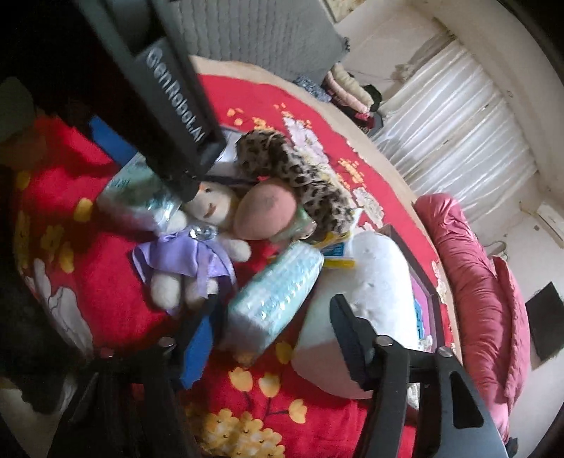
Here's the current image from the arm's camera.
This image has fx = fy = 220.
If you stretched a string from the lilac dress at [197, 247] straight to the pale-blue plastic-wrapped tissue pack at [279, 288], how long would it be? approx 5.2 centimeters
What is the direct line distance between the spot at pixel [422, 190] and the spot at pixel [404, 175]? Around 33.3 centimeters, point to point.
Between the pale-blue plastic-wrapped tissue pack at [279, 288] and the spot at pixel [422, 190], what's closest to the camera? It looks like the pale-blue plastic-wrapped tissue pack at [279, 288] is nearer.
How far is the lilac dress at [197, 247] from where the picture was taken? 11.9 centimeters.
